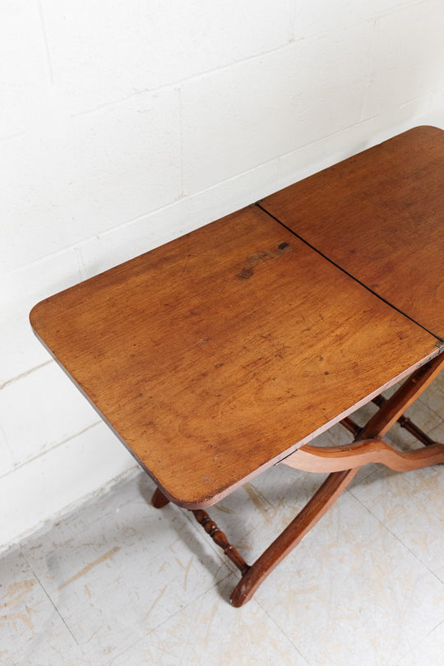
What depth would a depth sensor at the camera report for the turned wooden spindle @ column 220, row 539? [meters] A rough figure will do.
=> 1.9 m
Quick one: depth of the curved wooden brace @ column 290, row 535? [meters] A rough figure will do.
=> 1.9 m
